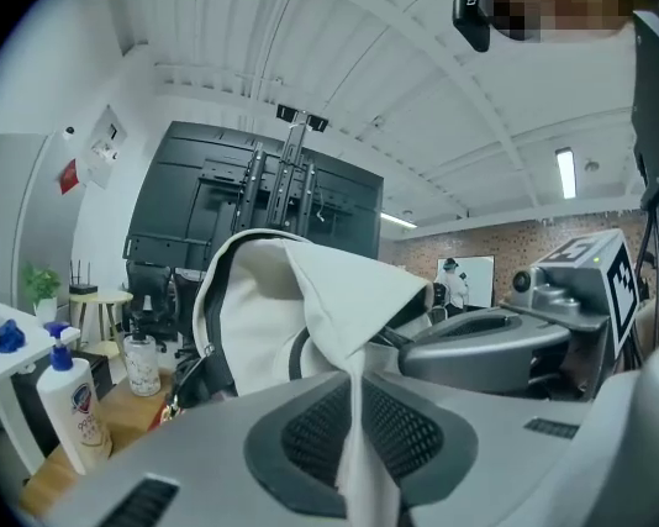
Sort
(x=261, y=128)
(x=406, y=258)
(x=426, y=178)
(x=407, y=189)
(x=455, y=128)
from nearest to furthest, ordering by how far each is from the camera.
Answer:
(x=455, y=128), (x=261, y=128), (x=426, y=178), (x=407, y=189), (x=406, y=258)

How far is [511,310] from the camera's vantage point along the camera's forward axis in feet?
0.388

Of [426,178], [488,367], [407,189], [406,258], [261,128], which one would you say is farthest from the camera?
[406,258]

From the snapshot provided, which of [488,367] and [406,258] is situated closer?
[488,367]

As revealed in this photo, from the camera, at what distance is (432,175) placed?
2.775 m

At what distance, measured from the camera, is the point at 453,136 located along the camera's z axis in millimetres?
1799

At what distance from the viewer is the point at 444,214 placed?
4070 mm

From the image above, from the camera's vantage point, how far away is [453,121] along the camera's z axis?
5.192ft

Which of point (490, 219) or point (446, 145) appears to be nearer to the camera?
point (446, 145)

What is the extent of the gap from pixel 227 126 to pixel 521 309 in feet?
10.934

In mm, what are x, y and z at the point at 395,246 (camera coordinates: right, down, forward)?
(1930, -526, 5250)

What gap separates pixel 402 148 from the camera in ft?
7.600

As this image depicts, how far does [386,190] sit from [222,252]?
400.2cm

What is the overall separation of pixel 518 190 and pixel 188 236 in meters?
4.456

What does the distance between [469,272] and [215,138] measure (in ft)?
12.409

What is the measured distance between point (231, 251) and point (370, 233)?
909 millimetres

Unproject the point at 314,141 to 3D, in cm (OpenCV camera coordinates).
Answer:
(-25.9, -179.3, 250.3)

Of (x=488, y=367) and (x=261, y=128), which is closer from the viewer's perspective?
(x=488, y=367)

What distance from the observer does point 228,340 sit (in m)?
0.139

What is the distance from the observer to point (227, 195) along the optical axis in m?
0.746

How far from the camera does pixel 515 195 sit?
8.043 feet

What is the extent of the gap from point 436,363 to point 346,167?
1081 millimetres

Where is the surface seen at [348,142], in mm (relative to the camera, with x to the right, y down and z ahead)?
(227, -1662, 2318)
